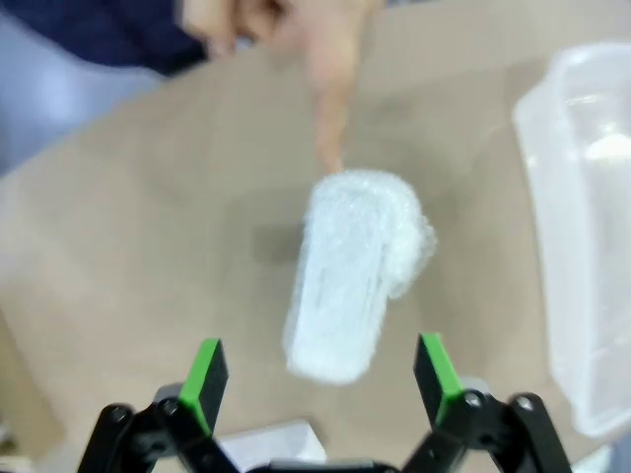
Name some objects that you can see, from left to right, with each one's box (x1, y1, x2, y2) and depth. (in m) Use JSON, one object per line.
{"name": "brown cardboard box", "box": [0, 0, 631, 463], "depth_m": 0.309}
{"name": "bubble wrapped package", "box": [283, 170, 436, 384], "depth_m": 0.222}
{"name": "clear plastic bin", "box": [514, 43, 631, 437], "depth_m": 0.276}

